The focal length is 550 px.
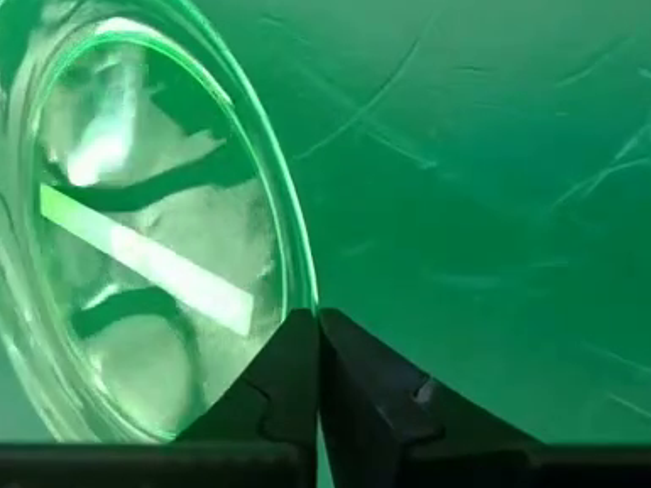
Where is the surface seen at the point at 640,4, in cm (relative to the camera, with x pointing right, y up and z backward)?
(5.7, 4.4, -10.7)

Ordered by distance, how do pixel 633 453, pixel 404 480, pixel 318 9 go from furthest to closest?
1. pixel 318 9
2. pixel 404 480
3. pixel 633 453

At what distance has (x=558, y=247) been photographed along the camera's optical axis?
0.398 ft

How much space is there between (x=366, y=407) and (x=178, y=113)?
111 mm

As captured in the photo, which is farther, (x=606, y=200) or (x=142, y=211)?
(x=142, y=211)

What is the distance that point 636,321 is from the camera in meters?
0.119

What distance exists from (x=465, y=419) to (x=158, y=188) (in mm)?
123

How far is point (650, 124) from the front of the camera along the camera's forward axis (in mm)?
110

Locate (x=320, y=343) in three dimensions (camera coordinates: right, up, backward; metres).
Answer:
(-0.001, -0.016, -0.090)

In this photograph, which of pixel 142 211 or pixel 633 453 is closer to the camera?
pixel 633 453

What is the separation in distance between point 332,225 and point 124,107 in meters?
0.075

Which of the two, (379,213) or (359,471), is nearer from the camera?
(359,471)

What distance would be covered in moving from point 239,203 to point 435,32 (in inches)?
2.60

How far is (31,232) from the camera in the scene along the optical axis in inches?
7.56

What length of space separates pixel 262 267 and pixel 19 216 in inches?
4.20

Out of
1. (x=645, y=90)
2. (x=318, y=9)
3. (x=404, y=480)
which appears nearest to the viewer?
(x=404, y=480)

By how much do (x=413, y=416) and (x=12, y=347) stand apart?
0.202 m

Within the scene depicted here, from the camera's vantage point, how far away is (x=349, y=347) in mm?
87

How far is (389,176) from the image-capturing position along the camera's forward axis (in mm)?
133

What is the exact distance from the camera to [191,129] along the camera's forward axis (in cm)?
15.2

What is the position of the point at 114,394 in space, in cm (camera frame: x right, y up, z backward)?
(-7.6, -5.4, -19.1)

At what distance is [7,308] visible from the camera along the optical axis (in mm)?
207

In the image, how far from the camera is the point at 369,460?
0.234ft
